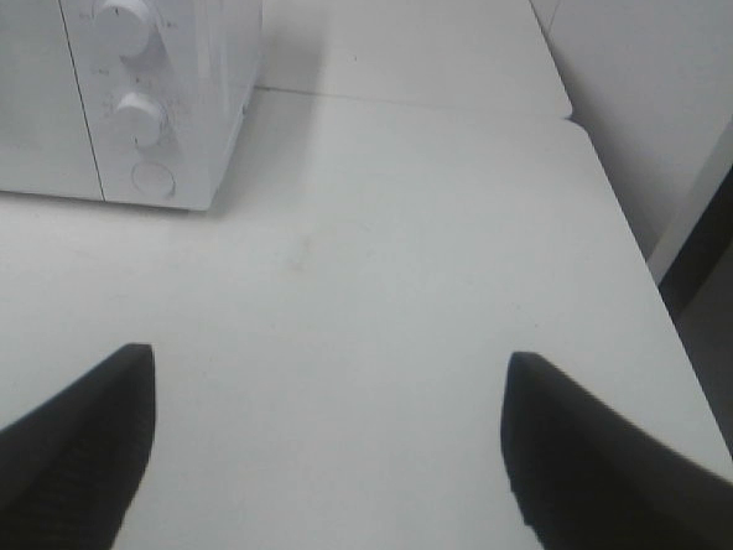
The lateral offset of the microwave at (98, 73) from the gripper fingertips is 168 mm to the left.
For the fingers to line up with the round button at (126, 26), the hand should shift 133 mm to the left.
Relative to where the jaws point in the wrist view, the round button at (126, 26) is 51 mm up.
